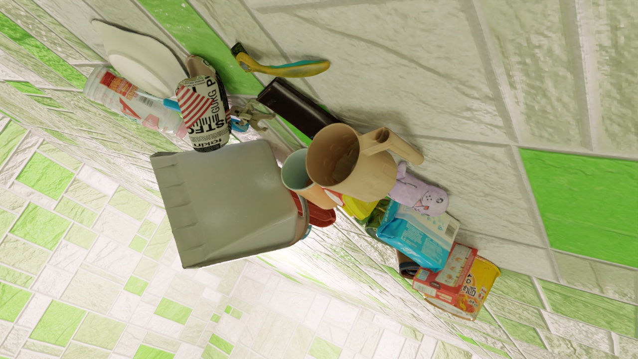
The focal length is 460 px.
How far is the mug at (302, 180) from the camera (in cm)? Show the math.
Endpoints: (294, 151), (326, 209)
True size ≈ 11.7 cm
Apparent size = √((326 - 294)² + (209 - 151)²) = 66 px
Depth = focal length · true size / apparent size = 460 · 11.7 / 66 = 81.5 cm
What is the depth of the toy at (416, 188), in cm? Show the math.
Endpoints: (396, 175), (445, 211)
True size ≈ 9.1 cm
Apparent size = √((445 - 396)² + (211 - 175)²) = 61 px
Depth = focal length · true size / apparent size = 460 · 9.1 / 61 = 68.6 cm
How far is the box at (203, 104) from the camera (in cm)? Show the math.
Endpoints: (189, 55), (217, 149)
True size ≈ 14.8 cm
Apparent size = √((217 - 189)² + (149 - 55)²) = 98 px
Depth = focal length · true size / apparent size = 460 · 14.8 / 98 = 69.5 cm
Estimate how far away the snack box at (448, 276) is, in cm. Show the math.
Endpoints: (456, 242), (431, 297)
True size ≈ 10.6 cm
Apparent size = √((456 - 431)² + (297 - 242)²) = 60 px
Depth = focal length · true size / apparent size = 460 · 10.6 / 60 = 81.3 cm
